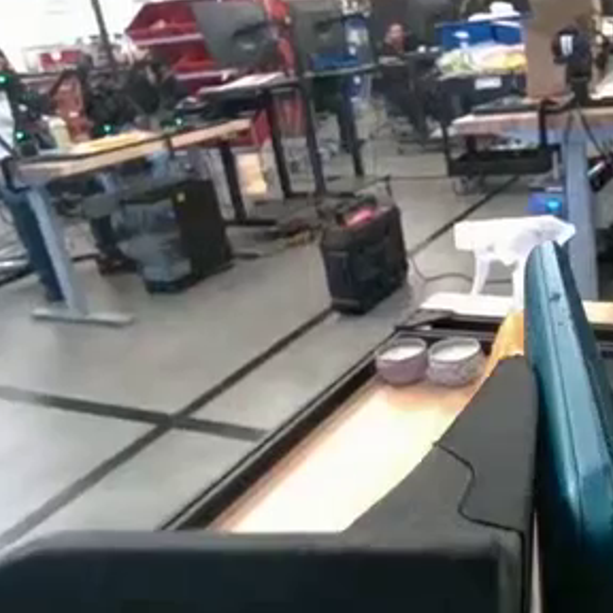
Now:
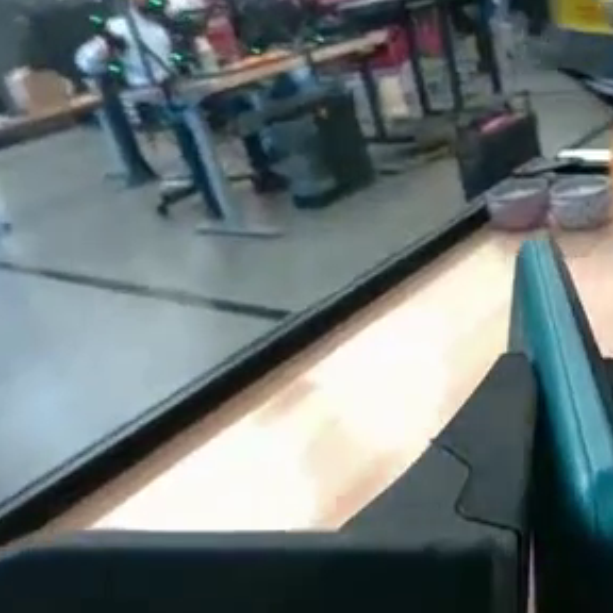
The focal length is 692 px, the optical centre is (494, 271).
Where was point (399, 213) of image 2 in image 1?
[258, 303]
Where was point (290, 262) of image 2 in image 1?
[140, 354]
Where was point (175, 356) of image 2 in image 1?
[6, 461]
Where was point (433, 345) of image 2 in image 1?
hidden
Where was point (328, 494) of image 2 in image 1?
out of view
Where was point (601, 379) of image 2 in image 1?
on the gripper
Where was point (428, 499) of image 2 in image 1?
on the gripper
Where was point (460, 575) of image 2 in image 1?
on the gripper
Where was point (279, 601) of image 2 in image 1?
on the gripper
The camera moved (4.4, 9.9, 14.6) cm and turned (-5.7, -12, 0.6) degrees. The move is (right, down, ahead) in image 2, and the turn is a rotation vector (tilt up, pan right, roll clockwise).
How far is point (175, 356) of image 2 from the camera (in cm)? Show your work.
Same point in image 1: (6, 461)
Lens distortion: too large to triangulate
Depth ≈ 253.9 cm
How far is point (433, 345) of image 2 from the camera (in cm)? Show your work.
Same point in image 1: hidden, so can't triangulate
Depth ≈ 44.8 cm
